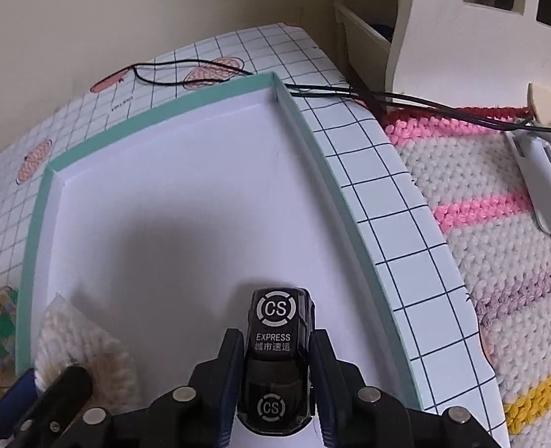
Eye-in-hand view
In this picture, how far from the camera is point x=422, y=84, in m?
Close to 0.204m.
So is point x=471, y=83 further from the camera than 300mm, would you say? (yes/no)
no
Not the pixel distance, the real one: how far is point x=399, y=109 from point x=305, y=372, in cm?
Best guess: 21.1cm.
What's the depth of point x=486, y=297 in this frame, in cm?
Its depth is about 15.2cm.
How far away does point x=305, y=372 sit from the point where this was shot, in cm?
The depth is 10.5cm.
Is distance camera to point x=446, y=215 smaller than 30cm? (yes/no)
yes
